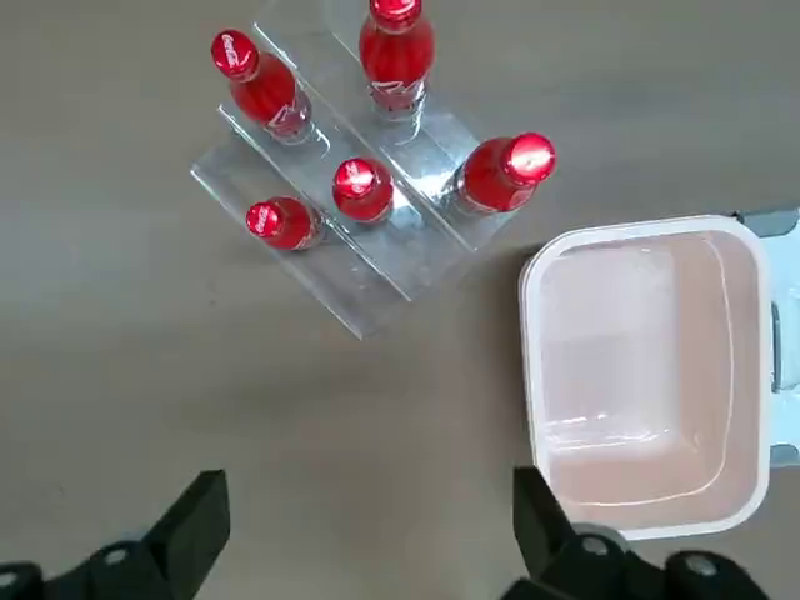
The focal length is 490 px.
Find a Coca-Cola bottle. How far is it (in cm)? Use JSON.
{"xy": [288, 224], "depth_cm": 41.1}
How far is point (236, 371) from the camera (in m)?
0.630
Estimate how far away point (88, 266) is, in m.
0.611
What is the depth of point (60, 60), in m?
0.574
